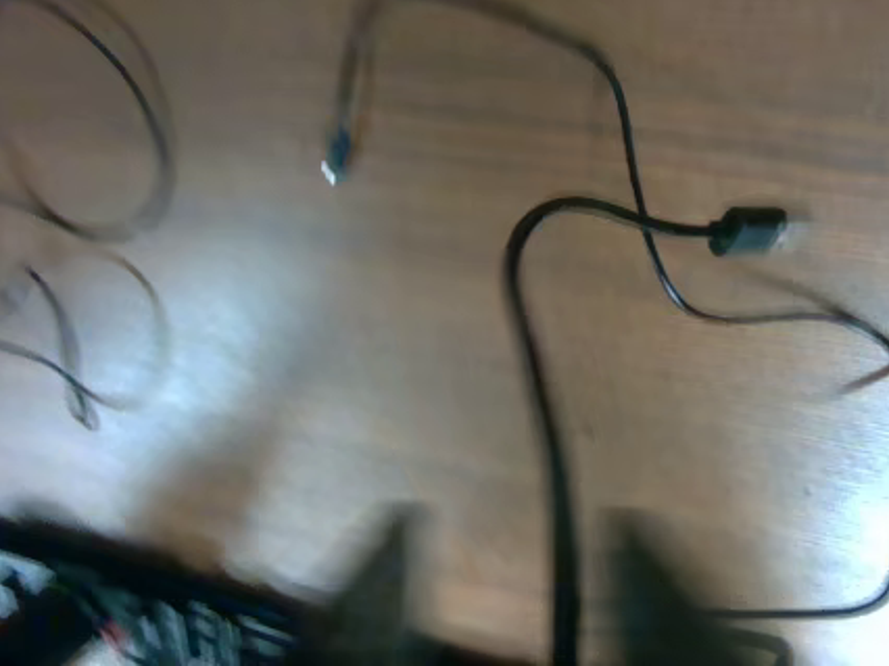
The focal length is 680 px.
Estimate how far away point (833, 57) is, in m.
0.271
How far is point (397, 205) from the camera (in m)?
0.352
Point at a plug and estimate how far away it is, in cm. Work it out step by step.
Location: (750, 234)
Endpoints: (710, 231), (783, 231)
Span in the image = 783 − 710 = 73 px
True span ≈ 3.1 cm
Distance from the camera = focal length × true span / span in the image = 680 × 3.1 / 73 = 28.9 cm
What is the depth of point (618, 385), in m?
0.346
